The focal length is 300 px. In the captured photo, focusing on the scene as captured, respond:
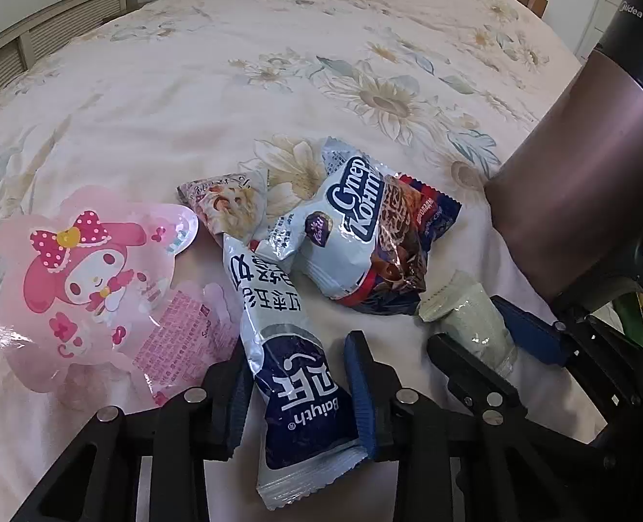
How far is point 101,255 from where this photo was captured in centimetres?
10.5

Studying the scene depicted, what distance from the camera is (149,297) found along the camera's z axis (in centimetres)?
10.5

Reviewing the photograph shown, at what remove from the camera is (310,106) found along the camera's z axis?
0.716 feet

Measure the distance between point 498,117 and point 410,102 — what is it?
0.160 m

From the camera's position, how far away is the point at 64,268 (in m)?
0.095

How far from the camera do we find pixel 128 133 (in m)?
0.159

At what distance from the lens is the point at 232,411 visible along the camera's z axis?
7.0 cm

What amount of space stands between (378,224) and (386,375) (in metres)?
0.058

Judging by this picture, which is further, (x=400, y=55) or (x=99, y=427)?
(x=400, y=55)

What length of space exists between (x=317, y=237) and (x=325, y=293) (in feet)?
0.083

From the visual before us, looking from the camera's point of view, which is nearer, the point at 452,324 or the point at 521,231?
the point at 452,324

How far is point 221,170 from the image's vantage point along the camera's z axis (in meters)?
0.156

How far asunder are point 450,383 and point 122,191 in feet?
0.604

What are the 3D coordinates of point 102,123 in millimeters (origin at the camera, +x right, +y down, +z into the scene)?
(-163, -105, 162)

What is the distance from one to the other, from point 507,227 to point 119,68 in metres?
0.413

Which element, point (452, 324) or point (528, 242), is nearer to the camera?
point (452, 324)

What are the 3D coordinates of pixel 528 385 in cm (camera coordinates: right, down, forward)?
(11.5, 6.7, 12.3)

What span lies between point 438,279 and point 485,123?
0.257 meters

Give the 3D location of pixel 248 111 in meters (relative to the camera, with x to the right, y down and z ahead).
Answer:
(-0.053, -0.112, 0.197)

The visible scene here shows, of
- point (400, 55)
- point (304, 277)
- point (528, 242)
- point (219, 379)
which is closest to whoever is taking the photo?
point (219, 379)

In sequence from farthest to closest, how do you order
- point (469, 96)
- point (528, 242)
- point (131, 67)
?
point (469, 96)
point (131, 67)
point (528, 242)

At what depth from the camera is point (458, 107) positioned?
0.289 metres

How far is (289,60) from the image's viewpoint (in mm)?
276
